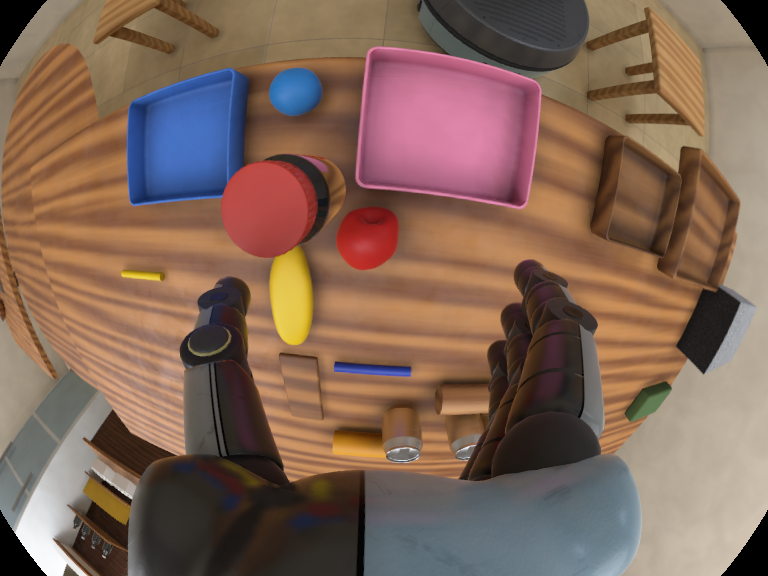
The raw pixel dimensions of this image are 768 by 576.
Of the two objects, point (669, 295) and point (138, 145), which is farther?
point (669, 295)

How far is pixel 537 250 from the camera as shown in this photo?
27.4 centimetres

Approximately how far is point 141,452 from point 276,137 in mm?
2475

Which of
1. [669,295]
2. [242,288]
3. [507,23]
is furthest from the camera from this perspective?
[507,23]

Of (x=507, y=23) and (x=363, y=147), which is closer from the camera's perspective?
(x=363, y=147)

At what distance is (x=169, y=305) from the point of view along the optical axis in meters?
0.30

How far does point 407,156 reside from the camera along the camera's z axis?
0.23 metres

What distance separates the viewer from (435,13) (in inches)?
19.08

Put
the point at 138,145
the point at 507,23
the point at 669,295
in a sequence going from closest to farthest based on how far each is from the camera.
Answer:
the point at 138,145 < the point at 669,295 < the point at 507,23

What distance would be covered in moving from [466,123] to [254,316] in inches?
12.82

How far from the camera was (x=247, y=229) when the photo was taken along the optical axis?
0.465 ft

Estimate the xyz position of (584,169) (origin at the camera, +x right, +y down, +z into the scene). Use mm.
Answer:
(233, -138, 228)

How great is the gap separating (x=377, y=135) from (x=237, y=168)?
0.457 ft

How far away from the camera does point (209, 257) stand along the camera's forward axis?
0.902ft

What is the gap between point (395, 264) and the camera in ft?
0.93

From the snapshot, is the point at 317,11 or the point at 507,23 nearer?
the point at 507,23

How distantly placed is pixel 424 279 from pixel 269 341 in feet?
0.71

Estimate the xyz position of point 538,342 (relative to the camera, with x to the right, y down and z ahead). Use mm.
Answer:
(50, 17, 75)

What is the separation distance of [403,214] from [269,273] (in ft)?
0.53

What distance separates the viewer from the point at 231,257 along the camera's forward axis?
276mm

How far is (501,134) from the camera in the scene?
217mm

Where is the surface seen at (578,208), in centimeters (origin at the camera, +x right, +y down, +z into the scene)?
(23.1, -9.4, 24.9)

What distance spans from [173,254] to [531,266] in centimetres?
38.4
